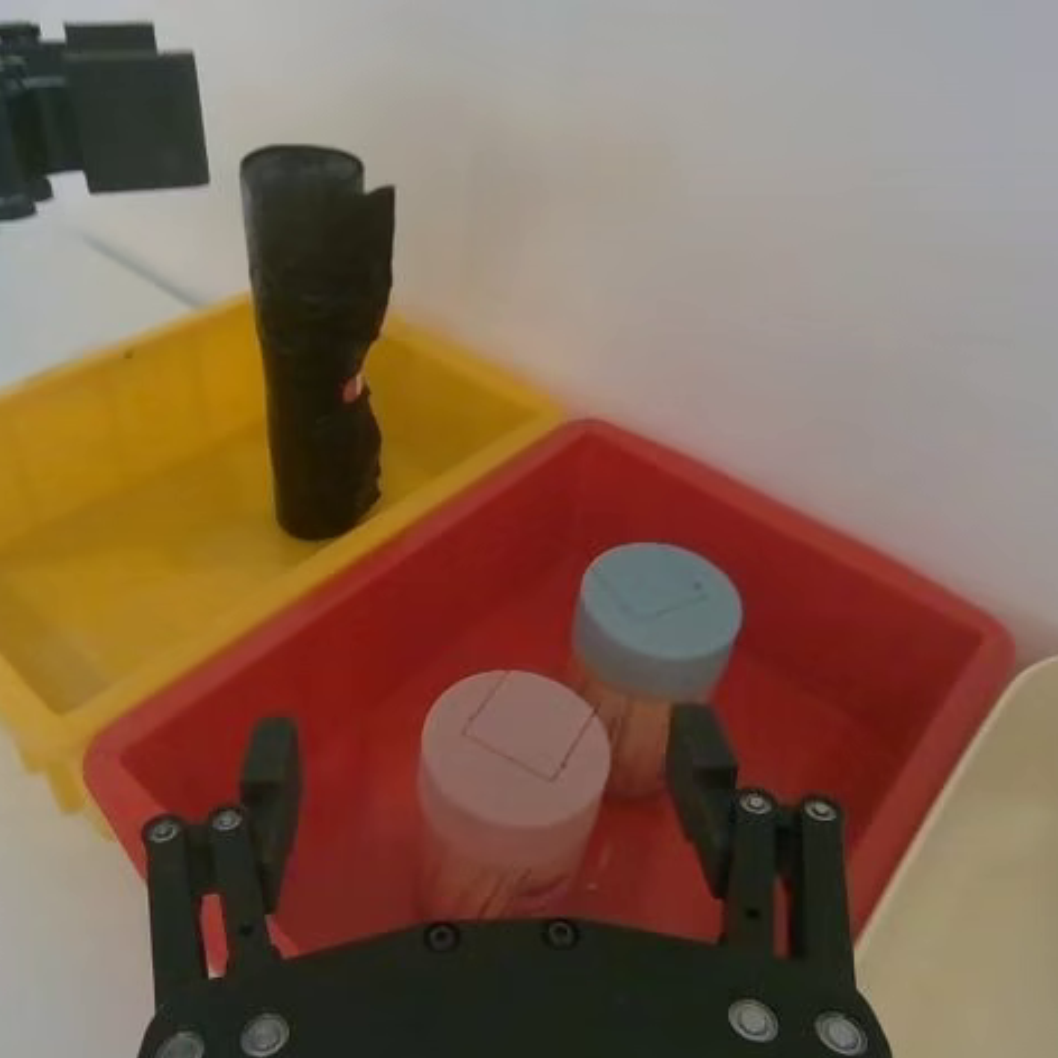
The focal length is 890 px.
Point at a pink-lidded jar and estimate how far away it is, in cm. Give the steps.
Pixel: (512, 774)
Edges: (418, 792), (604, 792)
Span in the image = 604 - 418 = 186 px
Physical span ≈ 4.3 cm
Distance = focal length · physical span / span in the image = 890 · 4.3 / 186 = 20.6 cm
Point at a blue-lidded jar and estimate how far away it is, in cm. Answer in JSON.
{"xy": [657, 628], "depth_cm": 23.7}
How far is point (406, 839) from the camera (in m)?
0.273
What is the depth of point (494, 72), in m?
0.329
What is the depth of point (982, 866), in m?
0.261
